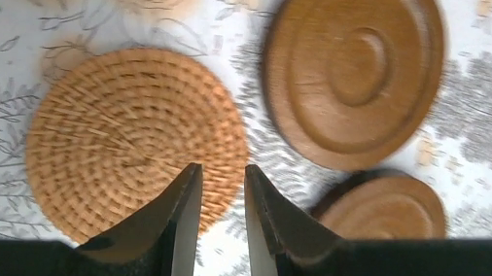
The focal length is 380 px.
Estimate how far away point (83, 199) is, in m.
0.166
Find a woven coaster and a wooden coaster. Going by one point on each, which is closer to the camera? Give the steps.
Woven coaster: pixel (136, 114), depth: about 16.4 cm
Wooden coaster: pixel (355, 48), depth: about 19.1 cm
Comparison: 16.4 < 19.1
Answer: woven coaster
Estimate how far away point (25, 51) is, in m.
0.149
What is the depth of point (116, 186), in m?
0.169
